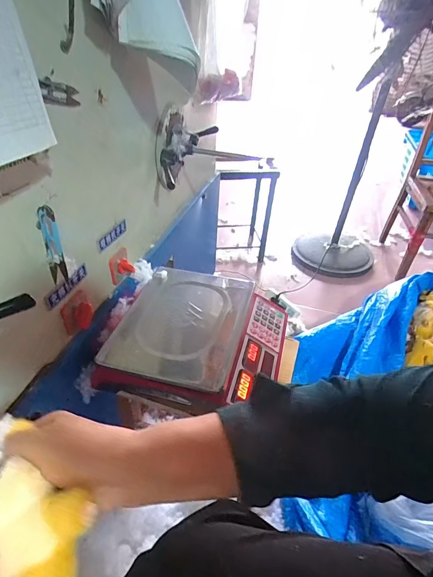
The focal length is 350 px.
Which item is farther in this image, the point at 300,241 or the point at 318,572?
the point at 300,241

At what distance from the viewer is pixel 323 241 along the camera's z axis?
6.129 feet

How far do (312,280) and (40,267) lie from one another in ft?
4.524

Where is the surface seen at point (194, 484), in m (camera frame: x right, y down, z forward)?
(-0.017, 0.148, 0.261)

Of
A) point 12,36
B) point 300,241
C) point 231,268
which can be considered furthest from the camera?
point 300,241

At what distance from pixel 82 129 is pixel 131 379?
0.405m

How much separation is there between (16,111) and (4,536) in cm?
36.1

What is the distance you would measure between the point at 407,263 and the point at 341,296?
422 mm

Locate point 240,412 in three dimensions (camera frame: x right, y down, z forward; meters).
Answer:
(0.020, 0.103, 0.288)

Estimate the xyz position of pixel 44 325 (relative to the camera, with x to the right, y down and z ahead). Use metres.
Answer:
(-0.267, 0.057, 0.537)

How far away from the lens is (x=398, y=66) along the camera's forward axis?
49.93 inches

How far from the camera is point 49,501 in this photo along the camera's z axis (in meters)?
0.228

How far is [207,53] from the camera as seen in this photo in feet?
2.698

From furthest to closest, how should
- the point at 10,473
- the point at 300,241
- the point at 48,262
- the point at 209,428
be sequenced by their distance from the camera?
the point at 300,241 → the point at 48,262 → the point at 209,428 → the point at 10,473

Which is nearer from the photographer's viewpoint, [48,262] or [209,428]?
[209,428]

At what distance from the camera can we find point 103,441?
24.8 cm

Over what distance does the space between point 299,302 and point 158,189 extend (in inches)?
36.68

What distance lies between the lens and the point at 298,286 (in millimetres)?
1639

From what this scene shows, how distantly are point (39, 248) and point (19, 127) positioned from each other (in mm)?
180

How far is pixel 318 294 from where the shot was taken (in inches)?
62.51

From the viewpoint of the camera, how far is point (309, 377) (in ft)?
3.617

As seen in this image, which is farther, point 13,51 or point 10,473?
point 13,51

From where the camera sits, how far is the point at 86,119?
1.716 feet
